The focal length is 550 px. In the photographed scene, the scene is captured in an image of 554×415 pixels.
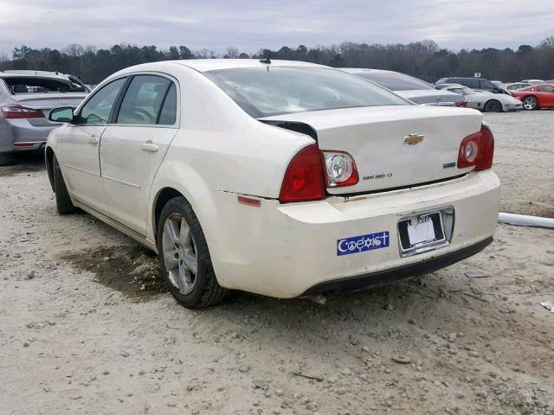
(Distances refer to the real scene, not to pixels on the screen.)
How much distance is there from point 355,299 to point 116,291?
1.64m

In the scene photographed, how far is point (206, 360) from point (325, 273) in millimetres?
796

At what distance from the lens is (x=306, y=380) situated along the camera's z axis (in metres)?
2.67

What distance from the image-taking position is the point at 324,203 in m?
2.69

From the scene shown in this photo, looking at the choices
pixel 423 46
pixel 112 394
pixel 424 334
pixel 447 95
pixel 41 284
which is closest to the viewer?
pixel 112 394

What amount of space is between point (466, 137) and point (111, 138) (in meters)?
2.53

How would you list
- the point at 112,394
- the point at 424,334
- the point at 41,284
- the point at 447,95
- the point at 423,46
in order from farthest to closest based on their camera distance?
the point at 423,46 > the point at 447,95 > the point at 41,284 > the point at 424,334 > the point at 112,394

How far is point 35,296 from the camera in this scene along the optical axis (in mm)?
3762

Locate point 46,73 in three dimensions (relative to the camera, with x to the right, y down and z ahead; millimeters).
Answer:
(-4273, -2494, 10242)

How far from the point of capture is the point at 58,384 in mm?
2686

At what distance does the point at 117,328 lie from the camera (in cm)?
327

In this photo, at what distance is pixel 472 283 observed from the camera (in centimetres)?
381

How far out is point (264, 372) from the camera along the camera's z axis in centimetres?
276

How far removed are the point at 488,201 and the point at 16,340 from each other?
283 cm

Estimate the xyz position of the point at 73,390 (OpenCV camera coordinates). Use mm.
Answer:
(-971, 872, 2633)

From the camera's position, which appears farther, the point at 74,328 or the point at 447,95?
the point at 447,95

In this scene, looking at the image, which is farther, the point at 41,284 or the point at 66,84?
the point at 66,84

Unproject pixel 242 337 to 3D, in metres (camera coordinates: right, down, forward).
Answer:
(-0.19, 0.73, 3.10)

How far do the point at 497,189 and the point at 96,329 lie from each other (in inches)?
99.4

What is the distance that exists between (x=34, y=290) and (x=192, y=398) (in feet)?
6.16

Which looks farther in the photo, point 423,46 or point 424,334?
point 423,46

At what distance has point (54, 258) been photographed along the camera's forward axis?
4.56 m

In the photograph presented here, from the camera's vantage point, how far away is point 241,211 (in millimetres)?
2795
